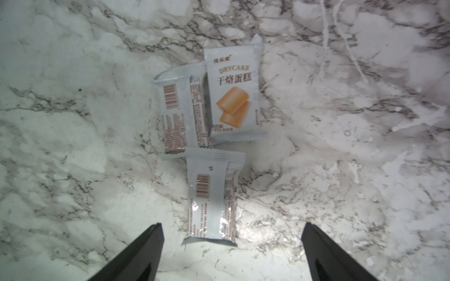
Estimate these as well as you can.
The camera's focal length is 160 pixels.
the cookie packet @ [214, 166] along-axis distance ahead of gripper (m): 0.05
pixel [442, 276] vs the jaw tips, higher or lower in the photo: lower
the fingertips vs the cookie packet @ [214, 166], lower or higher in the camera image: lower
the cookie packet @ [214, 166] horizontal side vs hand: left
